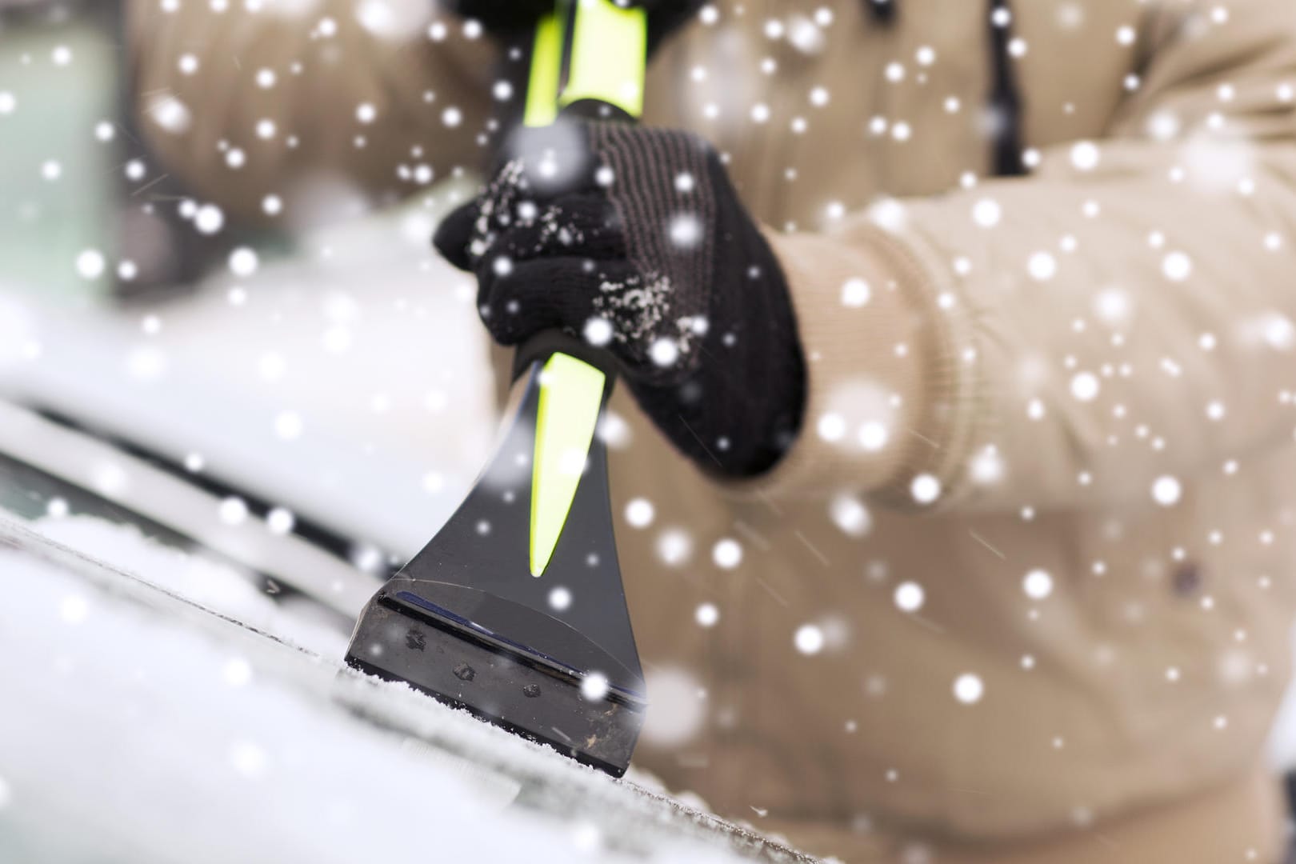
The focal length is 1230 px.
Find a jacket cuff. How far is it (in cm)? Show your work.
Pixel: (875, 370)
Edge pixels: (867, 223), (883, 503)
Apparent size = sqrt((883 - 867)^2 + (503 - 223)^2) = 280 px
Actual size: about 10.0 cm
Depth = focal length * actual size / apparent size = 1230 * 10.0 / 280 = 43.9 cm
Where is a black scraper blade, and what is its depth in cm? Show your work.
Pixel: (518, 614)
Edge pixels: (529, 370), (560, 750)
Apparent size = sqrt((560 - 529)^2 + (750 - 370)^2) = 381 px
Actual size: about 11.5 cm
Depth = focal length * actual size / apparent size = 1230 * 11.5 / 381 = 37.1 cm
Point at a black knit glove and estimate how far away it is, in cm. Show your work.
Pixel: (643, 280)
Edge pixels: (506, 153), (798, 425)
Apparent size = sqrt((798 - 506)^2 + (425 - 153)^2) = 399 px
Actual size: about 13.4 cm
Depth = focal length * actual size / apparent size = 1230 * 13.4 / 399 = 41.3 cm
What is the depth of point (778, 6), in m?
0.531
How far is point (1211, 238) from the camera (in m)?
0.459
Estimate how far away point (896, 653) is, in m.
0.532
